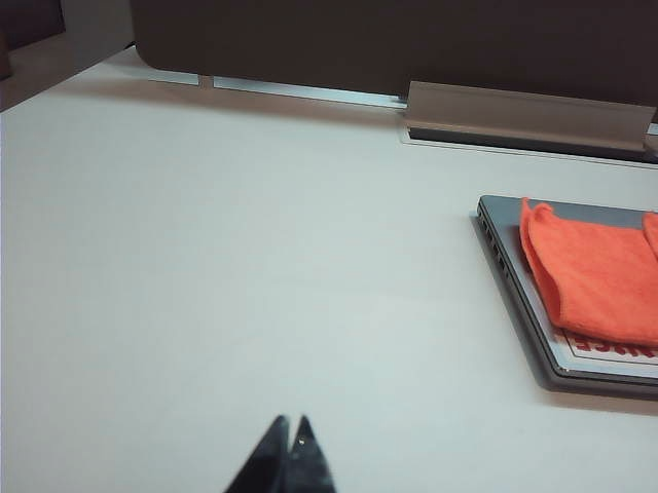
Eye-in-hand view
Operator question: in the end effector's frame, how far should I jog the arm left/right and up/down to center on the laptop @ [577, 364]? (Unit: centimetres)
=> 15.3 cm to the right; 12.1 cm down
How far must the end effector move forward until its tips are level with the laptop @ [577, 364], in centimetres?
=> 15.2 cm
